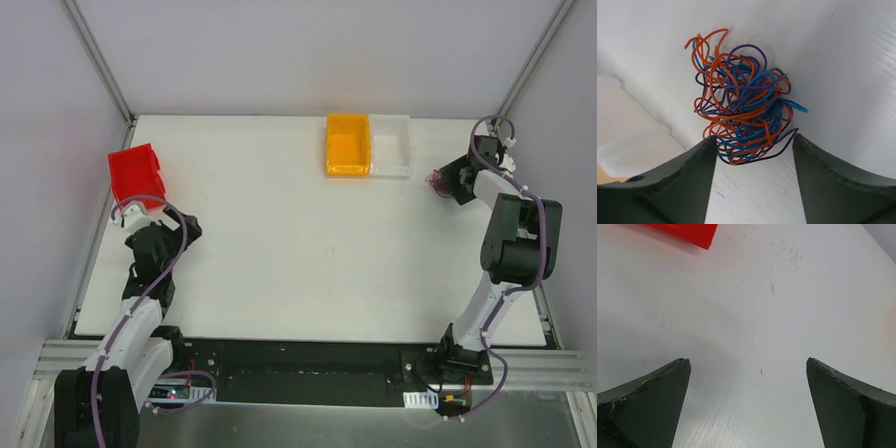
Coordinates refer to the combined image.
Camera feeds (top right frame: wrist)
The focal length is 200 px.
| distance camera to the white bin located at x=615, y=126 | 21.3 cm. |
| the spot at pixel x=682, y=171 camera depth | 8.2 cm. |
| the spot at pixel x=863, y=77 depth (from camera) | 13.9 cm. |
